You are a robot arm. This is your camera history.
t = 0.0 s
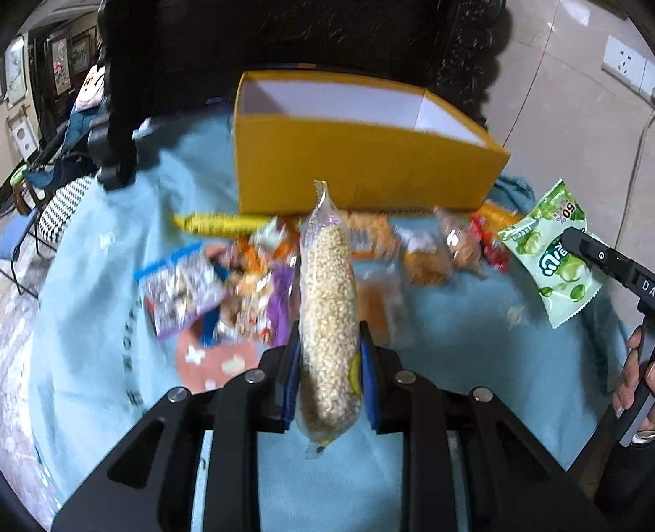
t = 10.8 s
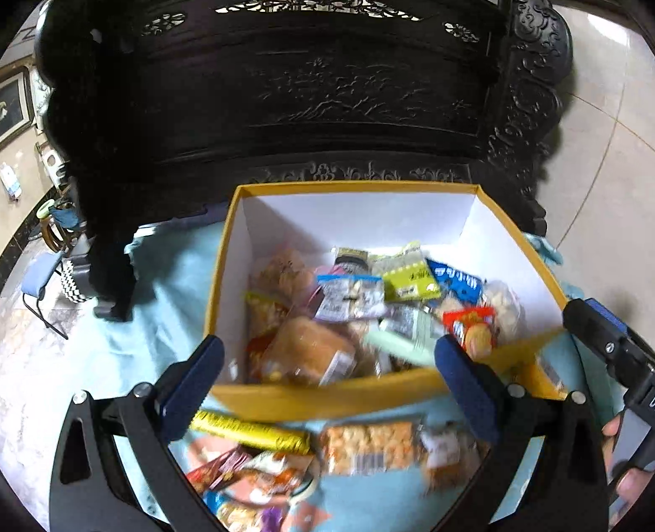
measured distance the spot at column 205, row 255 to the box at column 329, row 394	29 cm
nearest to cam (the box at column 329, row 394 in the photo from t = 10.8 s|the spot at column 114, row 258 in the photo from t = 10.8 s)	the box at column 329, row 394 in the photo from t = 10.8 s
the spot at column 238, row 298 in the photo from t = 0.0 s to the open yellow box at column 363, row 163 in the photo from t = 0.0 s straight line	16 cm
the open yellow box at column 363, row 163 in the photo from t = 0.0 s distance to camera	23 cm
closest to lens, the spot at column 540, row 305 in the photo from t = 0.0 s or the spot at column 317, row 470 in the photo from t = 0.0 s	the spot at column 317, row 470 in the photo from t = 0.0 s
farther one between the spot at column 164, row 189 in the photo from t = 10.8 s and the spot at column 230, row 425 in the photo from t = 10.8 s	the spot at column 164, row 189 in the photo from t = 10.8 s
